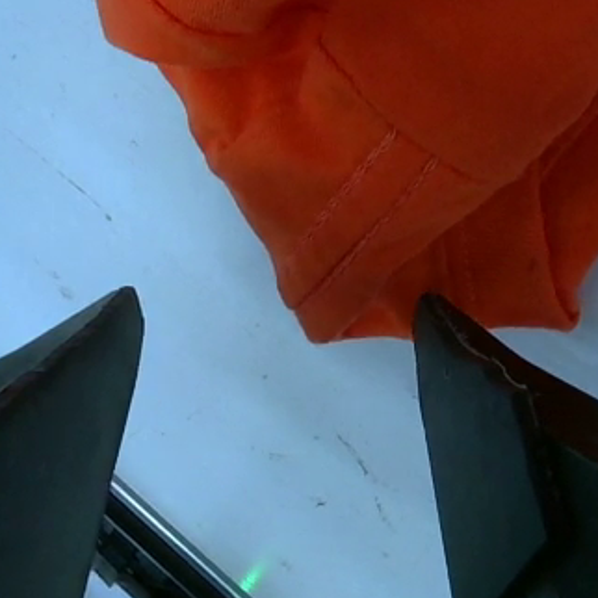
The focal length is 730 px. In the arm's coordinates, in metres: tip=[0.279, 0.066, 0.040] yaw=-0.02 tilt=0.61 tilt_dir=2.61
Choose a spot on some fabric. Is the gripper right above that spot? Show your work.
Fabric: pixel (452, 13)
Spot straight below the gripper: (345, 239)
Gap right in the image ≈ 0.029 m
Gap up in the image ≈ 0.066 m
Image right, in the arm's axes = (cos(yaw), sin(yaw)) = (cos(-0.02), sin(-0.02)) = (1.000, -0.020)
Image up, in the arm's axes = (-sin(yaw), cos(yaw)) = (0.020, 1.000)
Move = gap right × image right + gap up × image up = 0.029 × (1.000, -0.020) + 0.066 × (0.020, 1.000) = (0.030, 0.065) m
Goal = tip + move = (0.279, 0.066) + (0.030, 0.065) = (0.309, 0.131) m
Length of the move = √(0.030² + 0.065²) = 0.072 m
Lined up (within 0.02 m)? 0.072 ≥ 0.02, so no
